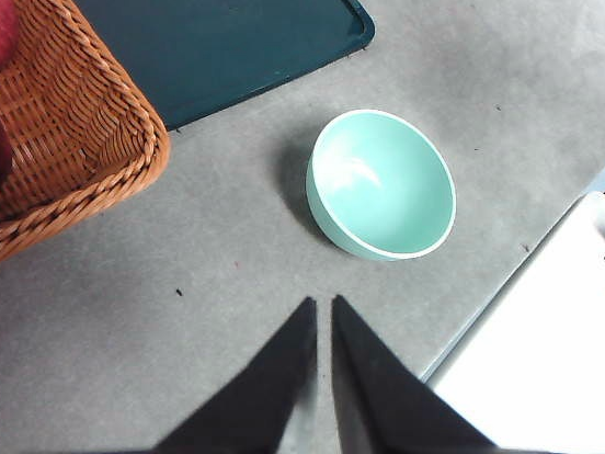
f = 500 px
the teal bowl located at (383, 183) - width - 0.117 m
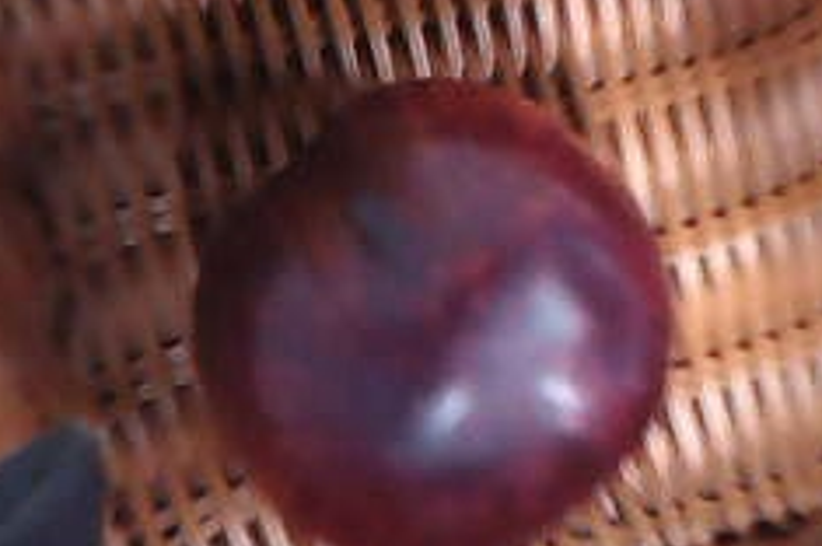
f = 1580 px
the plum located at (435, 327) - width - 0.056 m
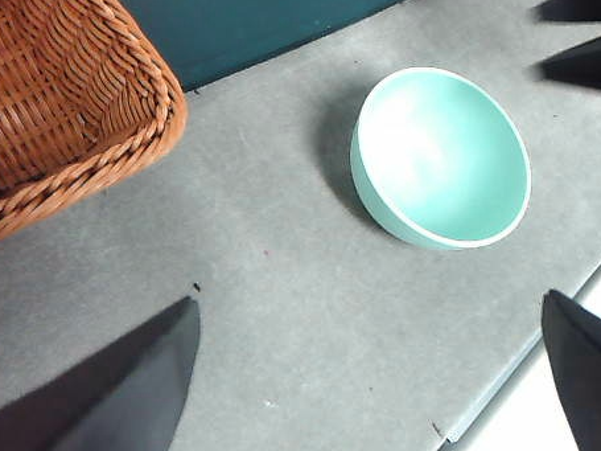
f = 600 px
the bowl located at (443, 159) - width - 0.117 m
